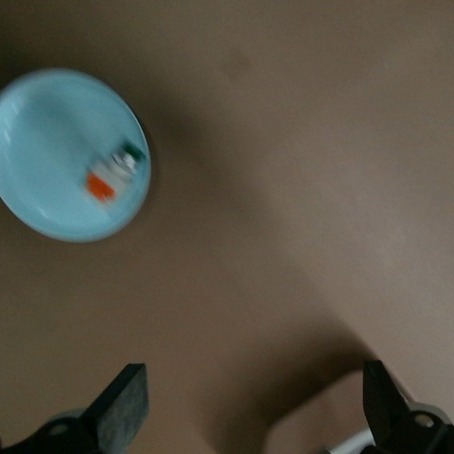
Query: gap between jaw tips and the light blue plate at (57, 120)? In centimetres, please. Spell it out.
Result: thirty-nine centimetres
